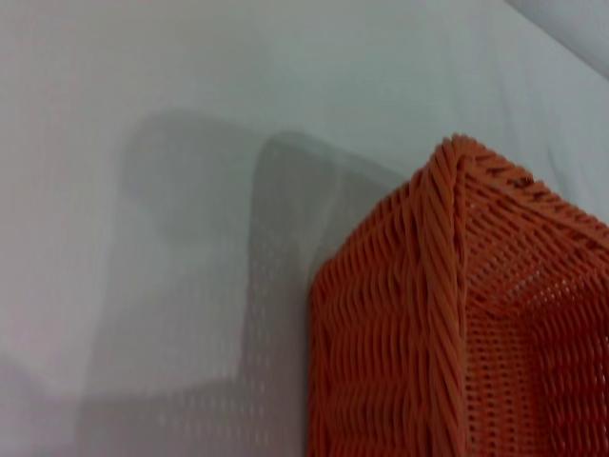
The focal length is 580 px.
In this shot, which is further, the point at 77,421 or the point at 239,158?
the point at 239,158

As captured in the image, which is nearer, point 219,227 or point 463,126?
point 219,227

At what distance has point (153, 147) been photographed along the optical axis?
0.243m

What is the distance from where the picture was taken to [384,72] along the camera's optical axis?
0.374m

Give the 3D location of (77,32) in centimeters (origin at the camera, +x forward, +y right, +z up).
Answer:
(23.4, -8.8, 7.9)

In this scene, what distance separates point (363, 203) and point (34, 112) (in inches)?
6.80

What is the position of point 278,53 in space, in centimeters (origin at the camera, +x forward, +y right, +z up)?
(30.9, -1.0, 9.4)

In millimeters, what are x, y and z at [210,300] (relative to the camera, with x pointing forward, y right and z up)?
(241, -36, -29)

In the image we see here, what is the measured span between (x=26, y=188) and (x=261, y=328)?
0.362 feet

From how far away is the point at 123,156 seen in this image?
23.2cm

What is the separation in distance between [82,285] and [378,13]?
10.77 inches

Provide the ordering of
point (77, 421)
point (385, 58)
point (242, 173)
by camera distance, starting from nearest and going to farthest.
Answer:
point (77, 421) → point (242, 173) → point (385, 58)

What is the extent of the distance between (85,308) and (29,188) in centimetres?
4.6

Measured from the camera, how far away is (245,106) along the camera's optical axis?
28.4 cm

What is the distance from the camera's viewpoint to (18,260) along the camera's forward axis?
19.7 cm

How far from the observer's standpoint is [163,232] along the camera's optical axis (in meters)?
0.234

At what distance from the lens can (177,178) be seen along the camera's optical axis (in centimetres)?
24.7

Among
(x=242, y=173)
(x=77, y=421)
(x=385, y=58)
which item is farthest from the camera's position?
(x=385, y=58)

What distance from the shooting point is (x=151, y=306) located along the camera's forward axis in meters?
0.224

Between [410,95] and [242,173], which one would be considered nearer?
[242,173]

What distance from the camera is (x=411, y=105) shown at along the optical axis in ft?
1.270

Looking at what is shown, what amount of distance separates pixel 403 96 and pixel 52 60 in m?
0.229

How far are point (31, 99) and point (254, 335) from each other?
0.420 feet
